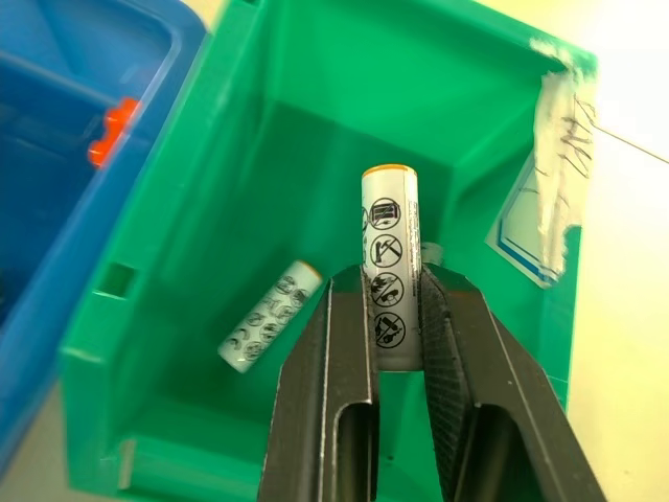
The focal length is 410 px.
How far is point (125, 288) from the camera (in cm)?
9.0
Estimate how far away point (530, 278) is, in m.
0.133
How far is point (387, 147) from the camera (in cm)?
21.4
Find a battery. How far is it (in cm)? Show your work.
Pixel: (393, 268)
Endpoints: (391, 165), (391, 370)
Size in pixels = 370 - 165 = 205 px
True size: about 4.8 cm
Distance from the camera = focal length * true size / size in pixels = 410 * 4.8 / 205 = 9.6 cm
